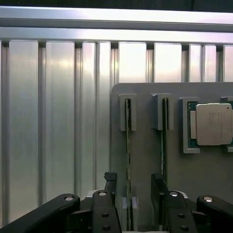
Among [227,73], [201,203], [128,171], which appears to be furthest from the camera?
[227,73]

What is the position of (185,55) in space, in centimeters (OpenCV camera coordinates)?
(7.8, -6.9, 21.4)

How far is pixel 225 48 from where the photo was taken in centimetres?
21.0

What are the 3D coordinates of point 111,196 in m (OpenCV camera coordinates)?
(-0.003, 0.044, 0.104)

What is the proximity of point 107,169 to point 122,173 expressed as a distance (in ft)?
0.059

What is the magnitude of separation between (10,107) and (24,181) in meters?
0.083

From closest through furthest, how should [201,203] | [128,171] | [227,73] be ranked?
1. [201,203]
2. [128,171]
3. [227,73]

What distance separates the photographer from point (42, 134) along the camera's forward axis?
0.704 ft

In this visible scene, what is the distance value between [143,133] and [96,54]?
4.01 inches

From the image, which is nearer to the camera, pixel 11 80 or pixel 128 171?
pixel 128 171

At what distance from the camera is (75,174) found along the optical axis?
0.214 meters

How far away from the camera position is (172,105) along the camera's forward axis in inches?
7.11

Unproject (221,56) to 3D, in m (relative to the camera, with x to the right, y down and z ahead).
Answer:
(0.120, -0.068, 0.212)

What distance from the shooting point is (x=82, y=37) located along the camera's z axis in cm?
21.3

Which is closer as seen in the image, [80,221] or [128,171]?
[80,221]

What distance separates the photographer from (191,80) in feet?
0.690

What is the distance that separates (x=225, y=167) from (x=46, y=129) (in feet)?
0.661

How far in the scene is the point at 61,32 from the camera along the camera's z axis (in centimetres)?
21.3

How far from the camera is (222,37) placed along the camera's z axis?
0.210 meters

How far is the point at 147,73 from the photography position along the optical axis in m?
0.213

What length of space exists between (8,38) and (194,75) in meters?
0.209

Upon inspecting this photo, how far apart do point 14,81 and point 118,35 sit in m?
0.125
